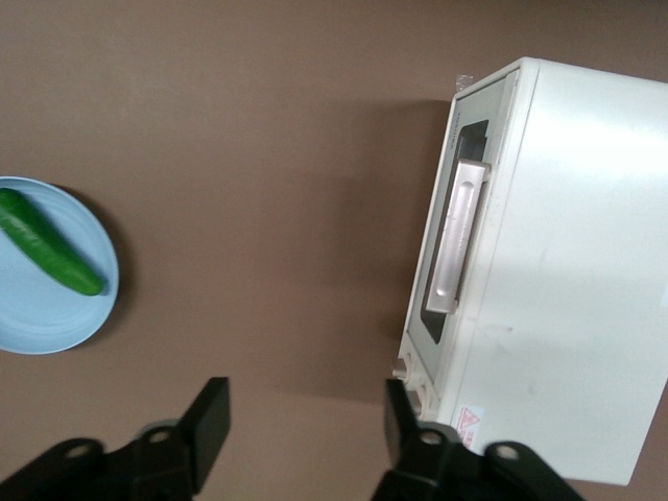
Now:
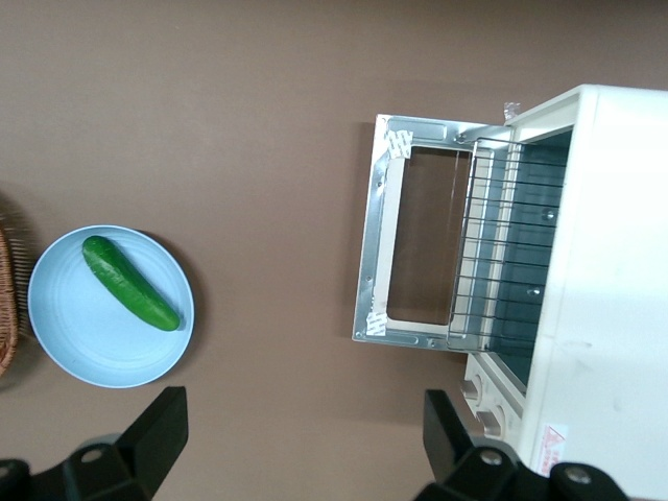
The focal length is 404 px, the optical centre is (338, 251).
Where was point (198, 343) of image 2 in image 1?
[124, 310]
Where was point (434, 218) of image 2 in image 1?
[378, 192]
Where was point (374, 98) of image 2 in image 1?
[319, 62]
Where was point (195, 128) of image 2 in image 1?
[123, 75]
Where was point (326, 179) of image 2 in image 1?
[266, 142]
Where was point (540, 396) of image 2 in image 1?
[459, 378]
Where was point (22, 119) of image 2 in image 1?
out of view
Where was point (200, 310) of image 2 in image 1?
[126, 275]
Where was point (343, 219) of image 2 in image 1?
[283, 187]
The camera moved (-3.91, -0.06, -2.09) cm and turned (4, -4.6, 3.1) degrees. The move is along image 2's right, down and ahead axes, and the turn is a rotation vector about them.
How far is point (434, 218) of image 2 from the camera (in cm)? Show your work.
In image 1: (378, 192)
Lens distortion: small
Corrected for the turn = (378, 192) rotated by (-4, 4.6, -3.1) degrees = (408, 217)
Disparity in x = 408 - 434 = -26 px
Pixels from centre = 408 - 338 = 70 px
Depth = (focal length × move right - pixels from centre × move ahead) / disparity = (404 × (-3.91) - 70 × (-2.09)) / (-26) = (-1579.64 - (-146.3)) / (-26) = -1433.34 / (-26) = 55.1 cm
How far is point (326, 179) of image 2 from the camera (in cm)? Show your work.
In image 1: (266, 142)
Lens distortion: small
Corrected for the turn = (266, 142) rotated by (-4, 4.6, -3.1) degrees = (295, 176)
Disparity in x = 295 - 326 = -31 px
Pixels from centre = 295 - 338 = -43 px
Depth = (focal length × move right - pixels from centre × move ahead) / disparity = (404 × (-3.91) - (-43) × (-2.09)) / (-31) = (-1579.64 - 89.87) / (-31) = -1669.51 / (-31) = 53.9 cm
